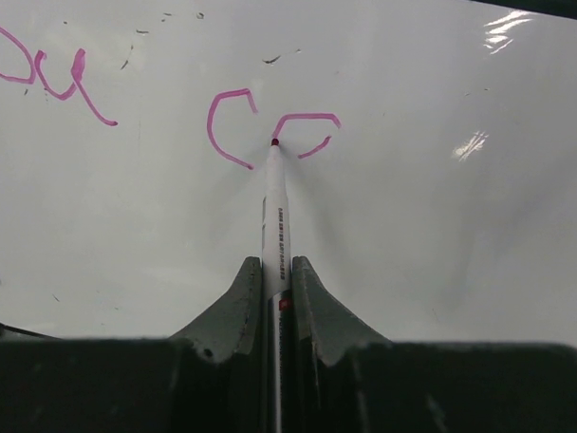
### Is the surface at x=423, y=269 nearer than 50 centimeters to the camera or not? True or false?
True.

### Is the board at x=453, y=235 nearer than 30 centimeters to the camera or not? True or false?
True.

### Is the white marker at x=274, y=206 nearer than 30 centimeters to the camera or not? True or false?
True.

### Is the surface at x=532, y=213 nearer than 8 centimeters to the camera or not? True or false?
False.

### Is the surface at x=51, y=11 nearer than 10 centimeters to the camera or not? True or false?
False.

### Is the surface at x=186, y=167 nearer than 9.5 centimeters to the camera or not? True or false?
False.

